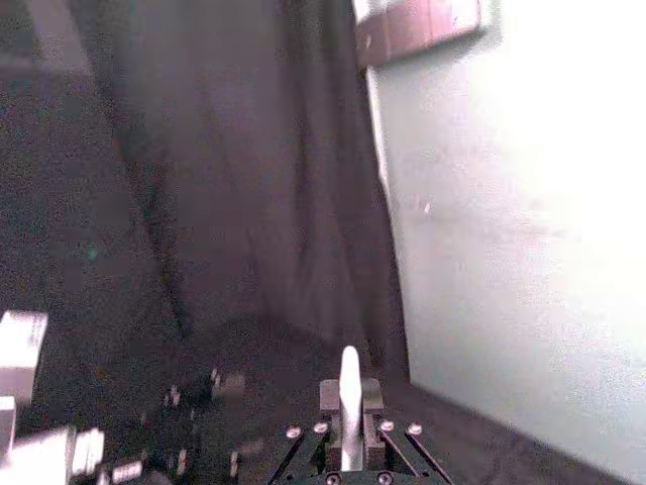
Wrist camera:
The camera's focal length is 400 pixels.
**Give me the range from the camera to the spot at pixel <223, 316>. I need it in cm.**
Roughly 85.5cm from the viewpoint.

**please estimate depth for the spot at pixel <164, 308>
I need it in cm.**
That's 78.0cm.

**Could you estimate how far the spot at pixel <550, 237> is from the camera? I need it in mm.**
The spot at pixel <550, 237> sits about 645mm away.

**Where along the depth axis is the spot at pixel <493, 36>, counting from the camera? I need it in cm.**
The spot at pixel <493, 36> sits about 62.8cm away.

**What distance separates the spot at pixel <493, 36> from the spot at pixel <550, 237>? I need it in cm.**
Looks like 33.6cm.

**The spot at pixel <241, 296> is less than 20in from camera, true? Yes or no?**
No

